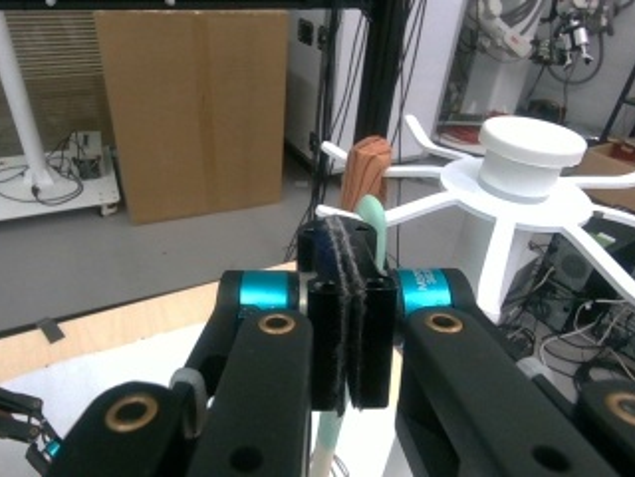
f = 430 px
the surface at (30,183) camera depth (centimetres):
193.8
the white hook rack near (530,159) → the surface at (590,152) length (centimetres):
263.4
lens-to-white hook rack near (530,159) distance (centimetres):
10.9
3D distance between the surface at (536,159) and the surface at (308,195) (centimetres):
215.9
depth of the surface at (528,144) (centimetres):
10.9
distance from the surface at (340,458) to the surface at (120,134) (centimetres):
159.3
